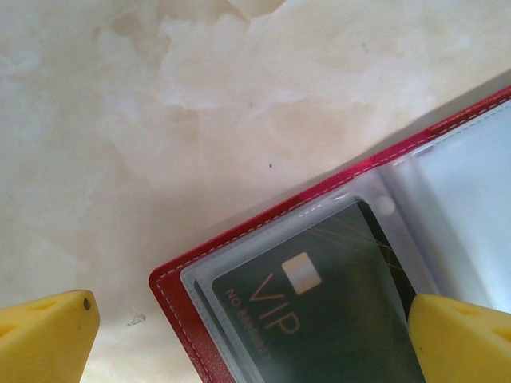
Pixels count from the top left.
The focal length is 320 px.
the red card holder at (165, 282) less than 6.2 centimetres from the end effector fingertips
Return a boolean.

True

